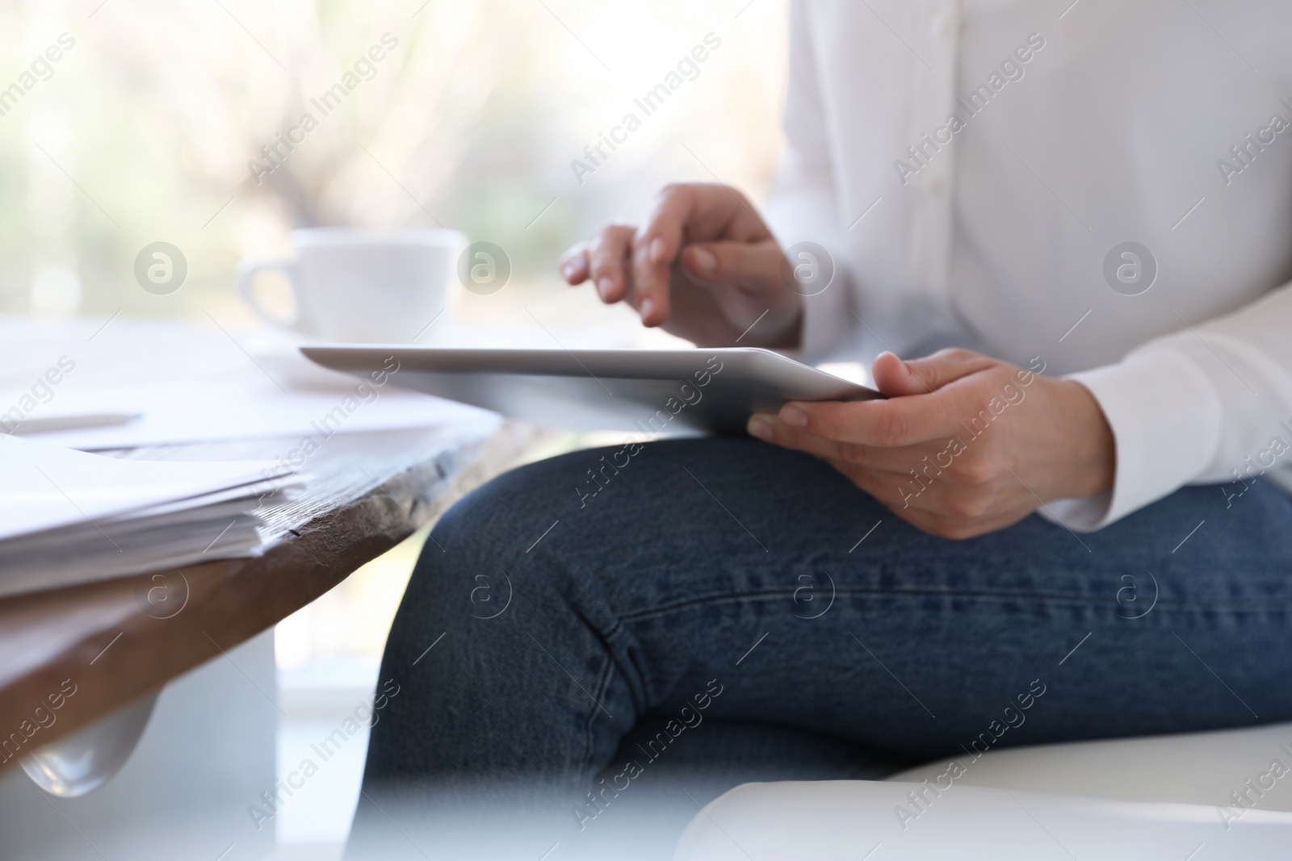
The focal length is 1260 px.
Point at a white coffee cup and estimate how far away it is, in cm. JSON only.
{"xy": [362, 282], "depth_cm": 74.0}
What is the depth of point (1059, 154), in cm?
63.2
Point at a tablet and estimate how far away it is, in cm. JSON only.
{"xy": [601, 381], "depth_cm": 45.0}
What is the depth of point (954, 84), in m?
0.664
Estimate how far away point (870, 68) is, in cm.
70.5
